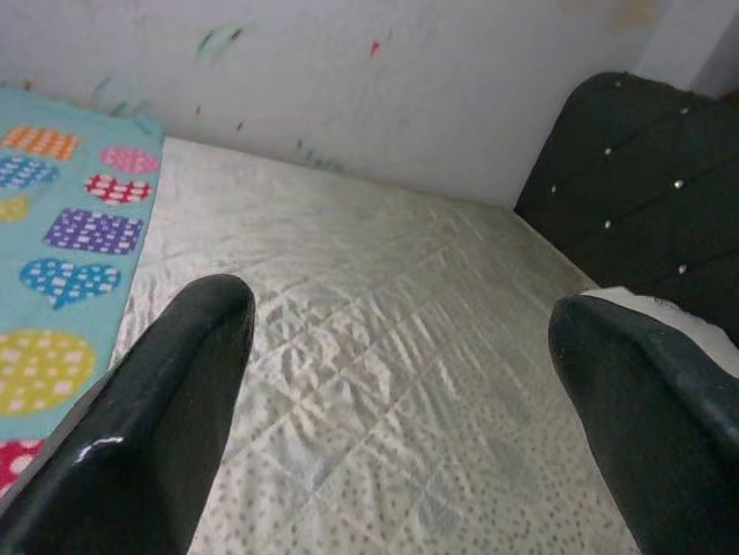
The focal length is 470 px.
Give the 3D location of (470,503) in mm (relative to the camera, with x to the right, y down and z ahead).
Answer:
(124, 278, 583)

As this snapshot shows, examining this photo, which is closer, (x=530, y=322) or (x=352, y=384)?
(x=352, y=384)

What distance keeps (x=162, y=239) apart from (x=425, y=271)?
1.867 ft

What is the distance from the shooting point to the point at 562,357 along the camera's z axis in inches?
3.96

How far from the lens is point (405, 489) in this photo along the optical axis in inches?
22.46

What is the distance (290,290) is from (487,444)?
42.1 cm

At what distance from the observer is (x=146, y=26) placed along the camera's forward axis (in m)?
1.19

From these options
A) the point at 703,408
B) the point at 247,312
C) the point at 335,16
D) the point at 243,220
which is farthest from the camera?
the point at 335,16

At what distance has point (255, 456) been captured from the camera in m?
0.54

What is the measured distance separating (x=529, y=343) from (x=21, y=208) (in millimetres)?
973

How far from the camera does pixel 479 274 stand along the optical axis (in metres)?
1.21

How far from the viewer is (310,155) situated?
148.1cm

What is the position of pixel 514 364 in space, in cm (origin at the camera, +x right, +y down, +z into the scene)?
(27.2, 16.3, 89.1)

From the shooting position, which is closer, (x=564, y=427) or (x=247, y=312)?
(x=247, y=312)

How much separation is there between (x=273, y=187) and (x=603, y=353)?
47.57 inches

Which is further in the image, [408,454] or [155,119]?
[155,119]

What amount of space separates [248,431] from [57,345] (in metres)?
0.26

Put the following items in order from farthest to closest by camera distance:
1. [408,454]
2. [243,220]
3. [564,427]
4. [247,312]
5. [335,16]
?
[335,16] > [243,220] > [564,427] > [408,454] > [247,312]

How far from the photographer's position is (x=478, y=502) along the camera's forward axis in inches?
23.16

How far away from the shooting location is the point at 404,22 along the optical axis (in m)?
1.35

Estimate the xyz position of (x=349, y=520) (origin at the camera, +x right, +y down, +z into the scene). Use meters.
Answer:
(-0.024, 0.264, 0.513)

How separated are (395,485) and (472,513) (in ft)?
0.33

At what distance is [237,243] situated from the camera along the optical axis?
935 millimetres
